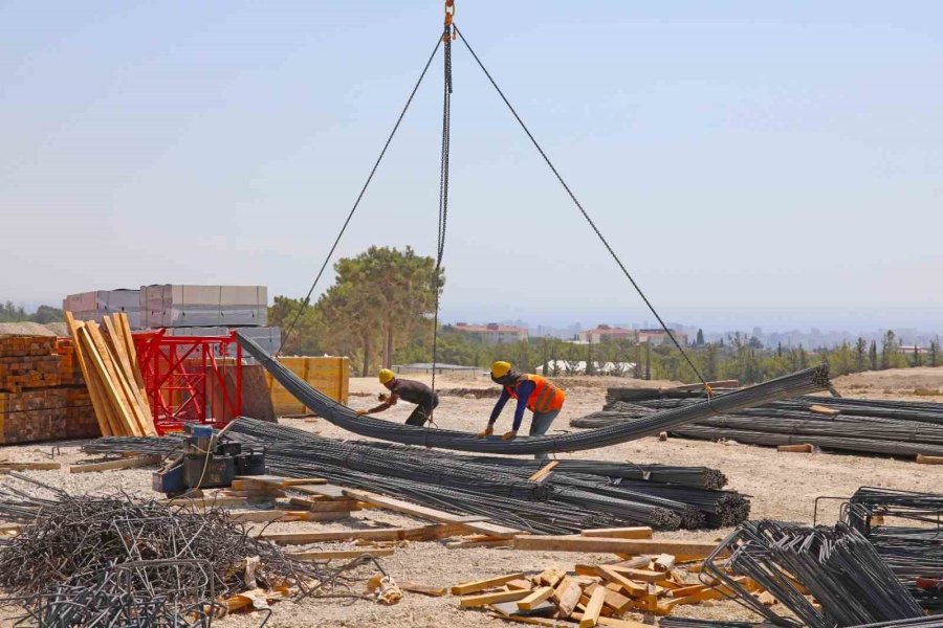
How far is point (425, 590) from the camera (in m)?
7.828
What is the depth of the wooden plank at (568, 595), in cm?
722.1
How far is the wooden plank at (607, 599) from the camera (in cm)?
723.8
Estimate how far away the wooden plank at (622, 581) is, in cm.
755.1
